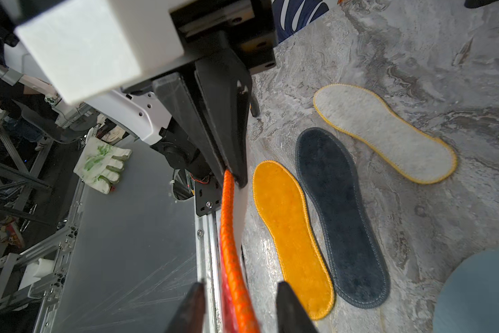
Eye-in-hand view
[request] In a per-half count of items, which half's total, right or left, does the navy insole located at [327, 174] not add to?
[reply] Left
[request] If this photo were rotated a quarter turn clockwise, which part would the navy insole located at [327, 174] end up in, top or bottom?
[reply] Bottom
